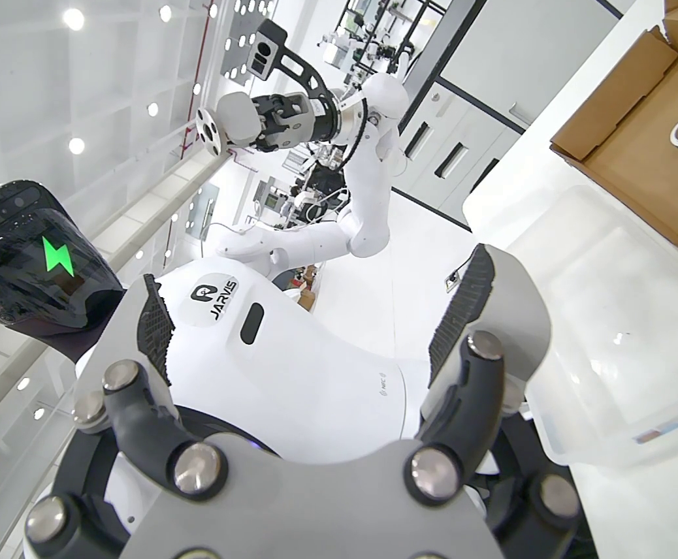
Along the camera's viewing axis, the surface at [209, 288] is 0.427 m out.
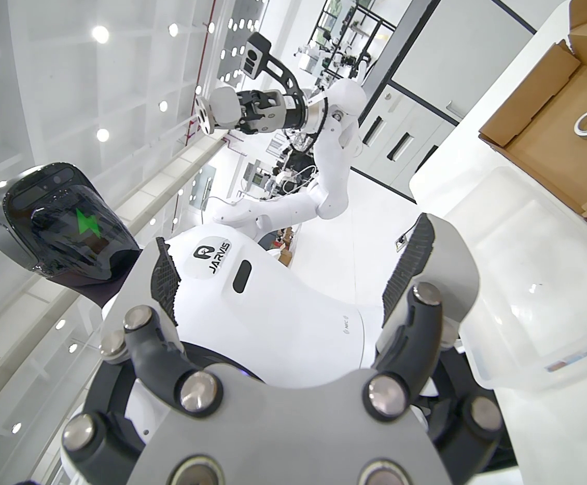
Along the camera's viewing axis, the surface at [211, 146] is 5.760 m out.
